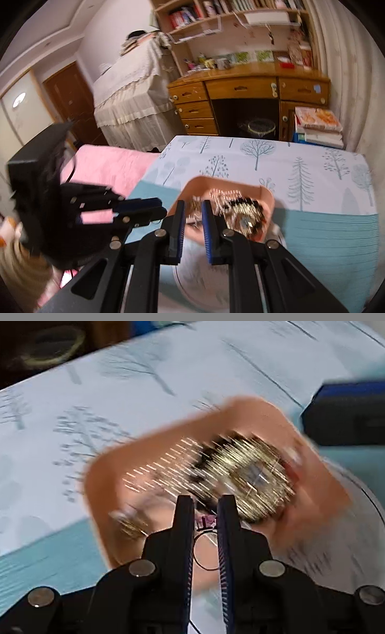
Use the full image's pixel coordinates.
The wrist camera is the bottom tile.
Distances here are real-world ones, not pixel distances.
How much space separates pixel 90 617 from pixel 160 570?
2.4 centimetres

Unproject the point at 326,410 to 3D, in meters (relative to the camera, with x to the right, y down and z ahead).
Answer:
(0.047, -0.022, 0.105)

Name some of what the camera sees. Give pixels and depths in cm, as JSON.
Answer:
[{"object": "pink box", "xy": [312, 489], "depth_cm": 26.4}, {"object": "pink stone", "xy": [207, 521], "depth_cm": 25.1}]

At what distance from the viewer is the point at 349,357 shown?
37.7 cm

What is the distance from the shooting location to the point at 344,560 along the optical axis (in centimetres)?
24.5

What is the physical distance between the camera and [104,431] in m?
0.315

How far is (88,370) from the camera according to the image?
361 mm

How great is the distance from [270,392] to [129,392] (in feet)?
0.512

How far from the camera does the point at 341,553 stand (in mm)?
249

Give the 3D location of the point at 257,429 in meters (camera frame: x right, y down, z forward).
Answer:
(0.060, -0.043, 0.295)

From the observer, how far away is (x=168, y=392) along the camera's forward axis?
0.343 meters

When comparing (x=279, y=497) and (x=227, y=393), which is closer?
(x=279, y=497)

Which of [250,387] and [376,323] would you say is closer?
[250,387]

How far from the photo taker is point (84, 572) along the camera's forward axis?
243 millimetres

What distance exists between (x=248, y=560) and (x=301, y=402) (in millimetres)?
286

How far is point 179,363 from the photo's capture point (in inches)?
14.44

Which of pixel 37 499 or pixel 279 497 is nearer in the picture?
pixel 279 497

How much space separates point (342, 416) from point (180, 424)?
175 mm
